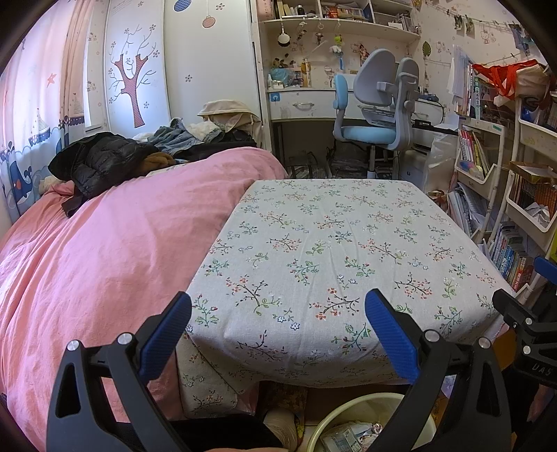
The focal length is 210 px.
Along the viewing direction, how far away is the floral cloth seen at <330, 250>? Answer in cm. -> roughly 33.5 cm
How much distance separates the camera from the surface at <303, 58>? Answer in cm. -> roughly 134.0 cm
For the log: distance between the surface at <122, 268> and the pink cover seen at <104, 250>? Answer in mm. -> roughly 86 mm
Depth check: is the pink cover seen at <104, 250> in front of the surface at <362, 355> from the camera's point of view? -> no
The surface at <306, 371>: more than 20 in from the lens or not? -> no
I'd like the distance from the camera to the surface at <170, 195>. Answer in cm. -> roughly 46.1 cm
